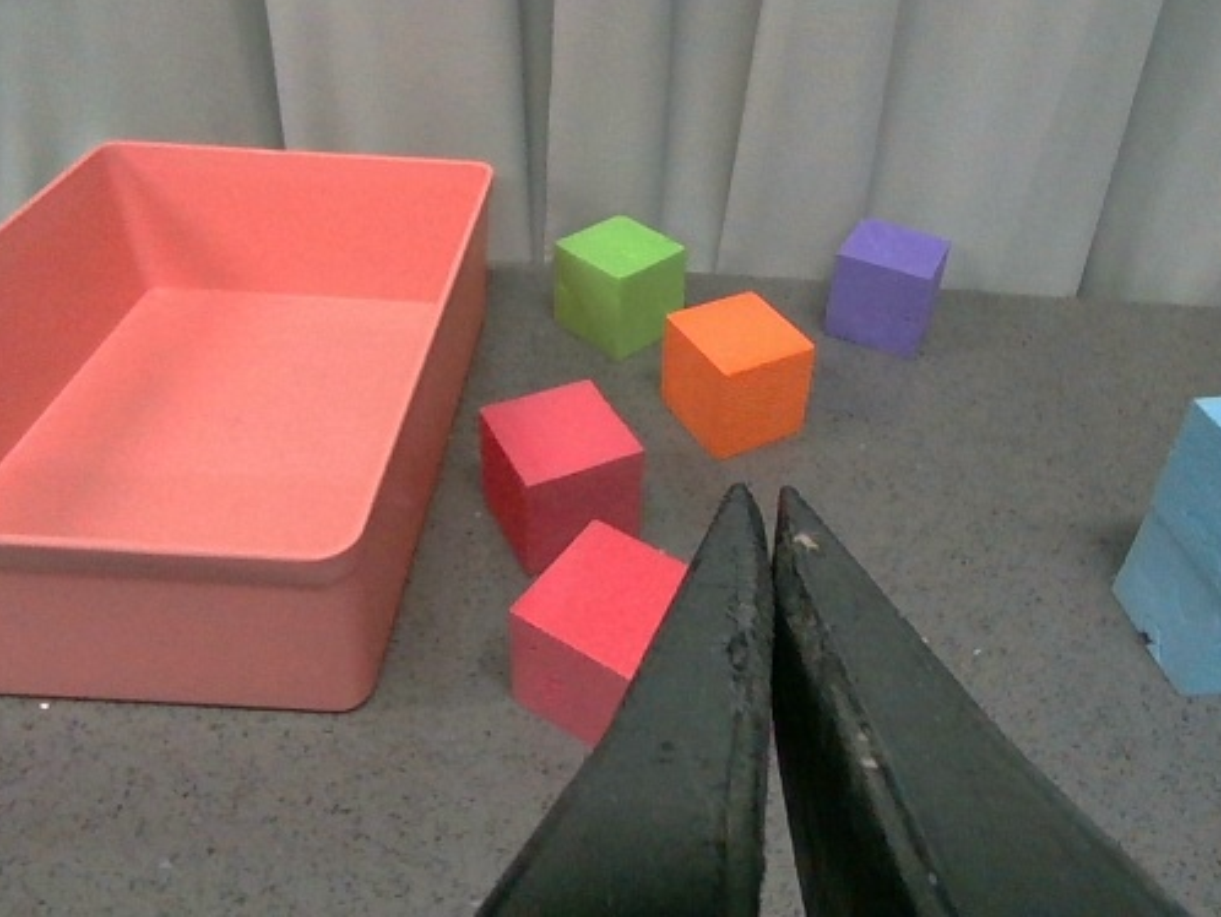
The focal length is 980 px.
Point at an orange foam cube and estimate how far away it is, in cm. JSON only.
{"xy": [739, 364], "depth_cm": 51.7}
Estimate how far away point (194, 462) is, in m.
0.515
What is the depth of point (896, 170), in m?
0.682
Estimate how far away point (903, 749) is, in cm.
6.5
